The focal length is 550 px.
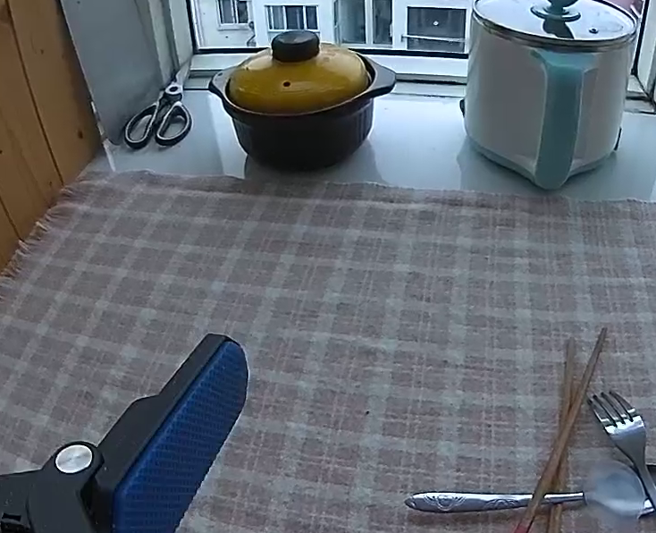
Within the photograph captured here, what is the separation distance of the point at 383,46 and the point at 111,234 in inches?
17.13

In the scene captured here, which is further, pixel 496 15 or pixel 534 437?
pixel 496 15

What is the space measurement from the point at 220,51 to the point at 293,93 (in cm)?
32.7

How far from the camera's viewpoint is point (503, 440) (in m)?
0.327

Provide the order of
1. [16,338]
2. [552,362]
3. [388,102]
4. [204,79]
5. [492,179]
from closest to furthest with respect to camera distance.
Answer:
[552,362] < [16,338] < [492,179] < [388,102] < [204,79]

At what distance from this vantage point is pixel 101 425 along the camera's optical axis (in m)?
0.368

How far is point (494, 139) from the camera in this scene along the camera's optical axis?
51.3 cm

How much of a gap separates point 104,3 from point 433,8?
0.425m

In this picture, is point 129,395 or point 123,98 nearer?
point 129,395

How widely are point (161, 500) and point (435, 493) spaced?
249 millimetres

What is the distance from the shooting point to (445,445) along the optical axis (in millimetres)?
332

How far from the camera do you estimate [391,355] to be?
0.388 m

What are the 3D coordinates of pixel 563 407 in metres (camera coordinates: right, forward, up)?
(0.149, 0.332, -0.097)

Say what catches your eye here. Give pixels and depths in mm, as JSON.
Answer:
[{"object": "steel fork", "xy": [646, 486], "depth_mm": 276}, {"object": "steel spoon", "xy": [512, 502], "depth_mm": 293}, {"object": "yellow lid", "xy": [299, 102], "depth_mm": 505}, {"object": "checked cloth", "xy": [333, 303], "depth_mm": 429}]

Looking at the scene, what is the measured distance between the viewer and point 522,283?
419 millimetres

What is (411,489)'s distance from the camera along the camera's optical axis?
1.032 ft

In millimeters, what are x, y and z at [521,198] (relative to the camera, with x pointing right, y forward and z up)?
(181, 493, 63)

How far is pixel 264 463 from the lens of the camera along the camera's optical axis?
33.9cm
